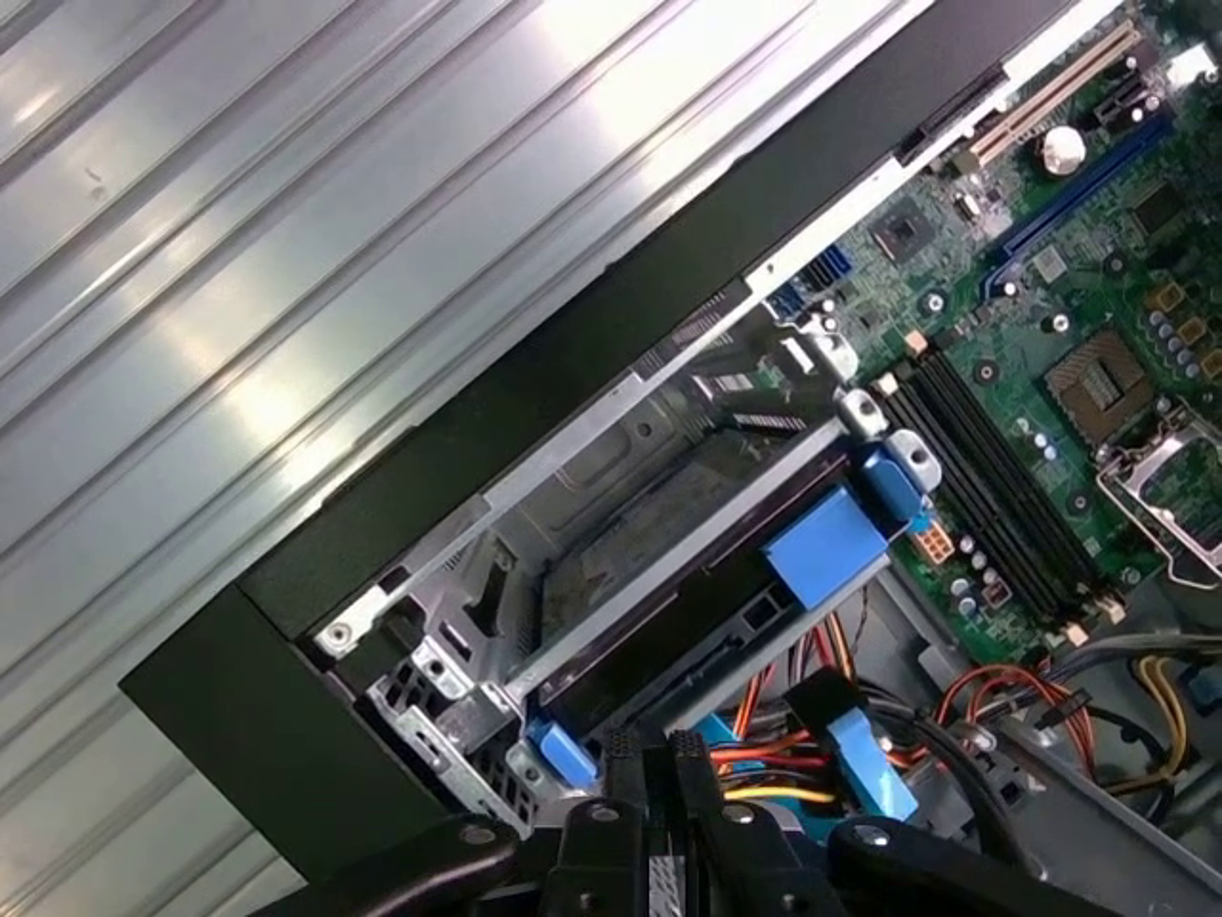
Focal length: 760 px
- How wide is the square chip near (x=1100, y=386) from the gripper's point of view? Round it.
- 0.04 m
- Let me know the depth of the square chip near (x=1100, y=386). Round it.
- 0.33 m
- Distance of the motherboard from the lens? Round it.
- 0.33 m
